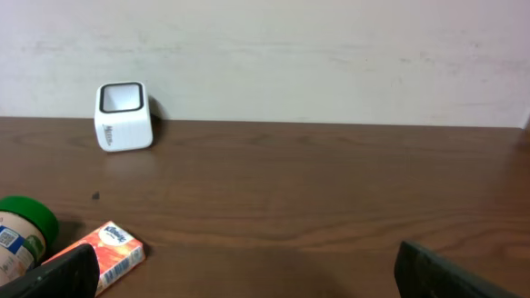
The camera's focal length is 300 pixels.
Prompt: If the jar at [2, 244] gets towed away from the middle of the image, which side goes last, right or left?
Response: Right

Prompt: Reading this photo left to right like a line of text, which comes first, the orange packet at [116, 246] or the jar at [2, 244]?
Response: The jar

